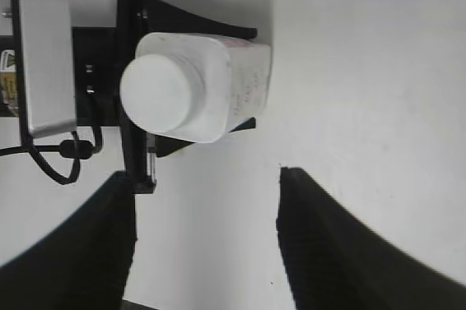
(1) If you counted objects on each side of the photo's vertical midline, which side's count, right or left, would leave out the round white cap at pixel (158,93)?
Solution: right
(2) Which side of centre would the round white cap at pixel (158,93) appear on in a copy of this photo wrongly mirrored left-to-right once, right or left?
Solution: right
